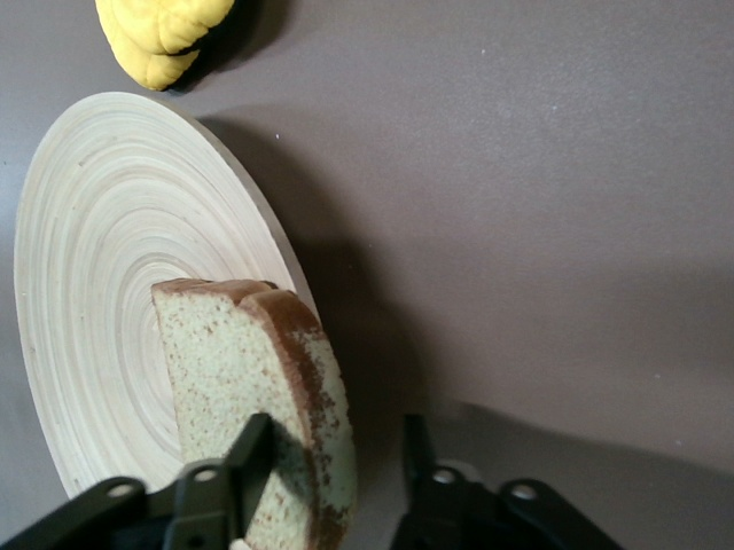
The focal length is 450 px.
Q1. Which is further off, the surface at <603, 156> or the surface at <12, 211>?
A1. The surface at <12, 211>

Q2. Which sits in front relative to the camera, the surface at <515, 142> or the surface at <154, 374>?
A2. The surface at <515, 142>

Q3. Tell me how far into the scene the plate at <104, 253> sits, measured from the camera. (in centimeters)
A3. Approximately 28.1 centimeters

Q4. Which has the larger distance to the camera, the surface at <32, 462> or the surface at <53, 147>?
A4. The surface at <32, 462>

